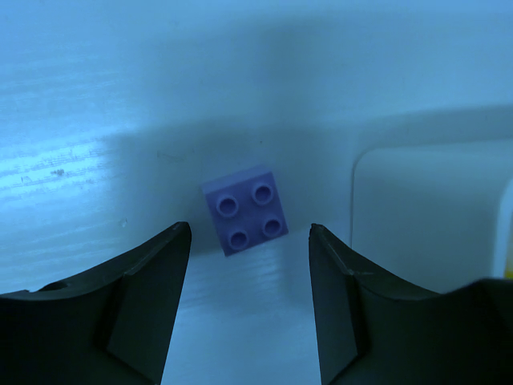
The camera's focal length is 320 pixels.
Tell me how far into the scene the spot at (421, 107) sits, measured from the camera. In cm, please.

17.1 cm

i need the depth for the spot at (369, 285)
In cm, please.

7.5 cm

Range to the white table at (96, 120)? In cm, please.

13.3 cm

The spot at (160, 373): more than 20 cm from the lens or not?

no

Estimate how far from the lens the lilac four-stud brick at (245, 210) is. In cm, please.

13.6 cm

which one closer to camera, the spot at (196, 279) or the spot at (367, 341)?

the spot at (367, 341)

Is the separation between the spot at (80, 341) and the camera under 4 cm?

no

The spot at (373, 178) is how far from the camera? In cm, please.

14.5 cm

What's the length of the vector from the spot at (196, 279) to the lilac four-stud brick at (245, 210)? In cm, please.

5.1 cm

